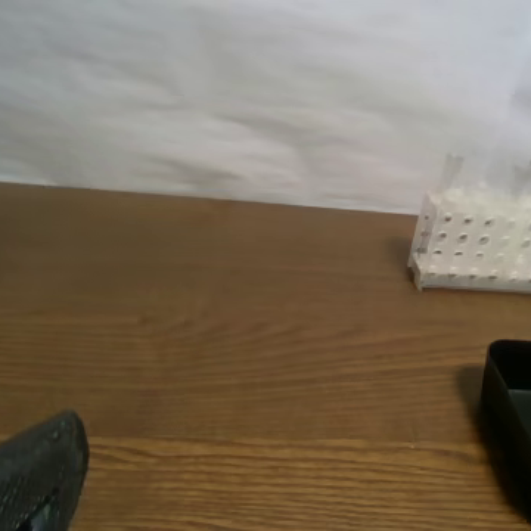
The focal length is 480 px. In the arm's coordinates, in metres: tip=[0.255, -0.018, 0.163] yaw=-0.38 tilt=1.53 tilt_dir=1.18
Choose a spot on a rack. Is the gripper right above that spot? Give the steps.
Rack: pixel (502, 242)
Going straight down, the gripper lands: below the image
Error right in the image ≈ 0.188 m
Error up in the image ≈ 0.364 m
Image right, in the arm's axes = (cos(yaw), sin(yaw)) = (cos(-0.38), sin(-0.38)) = (0.929, -0.371)
Image up, in the arm's axes = (-sin(yaw), cos(yaw)) = (0.371, 0.929)
Move = error right * image right + error up * image up = 0.188 * (0.929, -0.371) + 0.364 * (0.371, 0.929) = (0.310, 0.268) m
Target = tip + move = (0.255, -0.018) + (0.310, 0.268) = (0.565, 0.250) m
Length of the move = sqrt(0.310^2 + 0.268^2) = 0.410 m
Lined up (within 0.02 m)? 0.410 >= 0.02, so no
